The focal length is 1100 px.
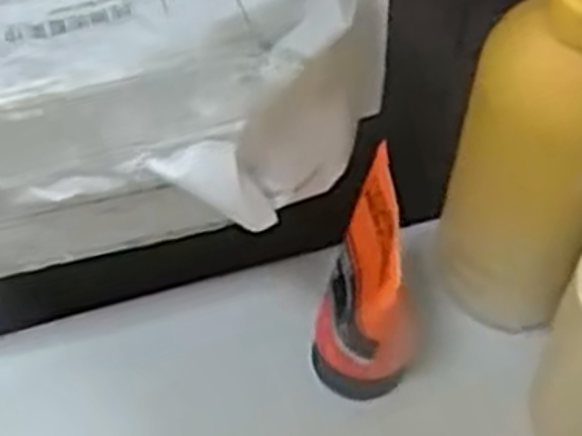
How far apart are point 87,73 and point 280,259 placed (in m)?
0.224

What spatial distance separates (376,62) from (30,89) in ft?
0.556

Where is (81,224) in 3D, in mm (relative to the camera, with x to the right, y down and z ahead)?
(-89, 3, 463)

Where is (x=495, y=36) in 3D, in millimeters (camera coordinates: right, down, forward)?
(84, -75, 469)

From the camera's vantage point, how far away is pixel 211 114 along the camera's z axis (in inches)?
16.98

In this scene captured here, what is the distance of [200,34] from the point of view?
41.4 centimetres

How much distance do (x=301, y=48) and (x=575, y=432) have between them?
0.205m

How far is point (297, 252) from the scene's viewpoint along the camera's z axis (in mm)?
609

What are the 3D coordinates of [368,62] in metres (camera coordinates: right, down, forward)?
(0.034, -0.069, 0.501)

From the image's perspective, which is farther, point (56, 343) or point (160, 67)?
point (56, 343)

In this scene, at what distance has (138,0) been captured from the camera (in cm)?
42.4

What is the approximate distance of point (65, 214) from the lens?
0.455 m

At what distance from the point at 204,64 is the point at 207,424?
0.823ft

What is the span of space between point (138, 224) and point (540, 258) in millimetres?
187

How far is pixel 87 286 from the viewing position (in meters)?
0.653

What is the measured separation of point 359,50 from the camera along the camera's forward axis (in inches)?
19.29

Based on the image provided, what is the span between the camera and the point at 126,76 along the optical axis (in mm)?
408

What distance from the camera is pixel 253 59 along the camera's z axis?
0.415 metres

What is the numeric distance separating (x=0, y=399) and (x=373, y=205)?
229 mm
